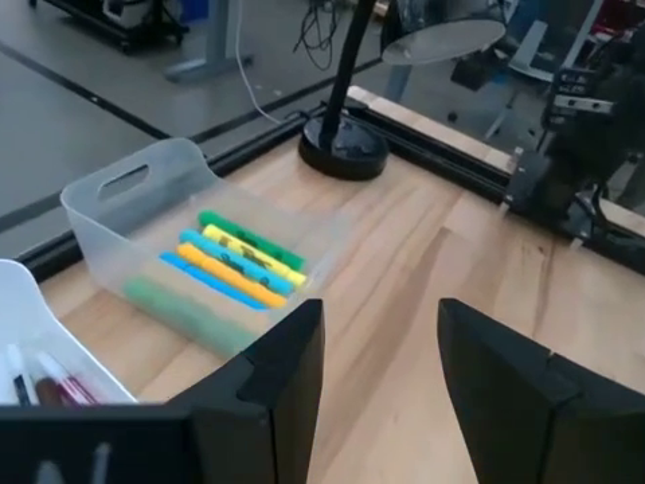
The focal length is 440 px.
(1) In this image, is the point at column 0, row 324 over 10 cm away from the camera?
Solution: Yes.
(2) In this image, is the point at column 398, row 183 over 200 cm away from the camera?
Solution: No.
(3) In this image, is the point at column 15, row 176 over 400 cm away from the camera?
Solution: No.
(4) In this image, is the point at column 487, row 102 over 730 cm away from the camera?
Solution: No.
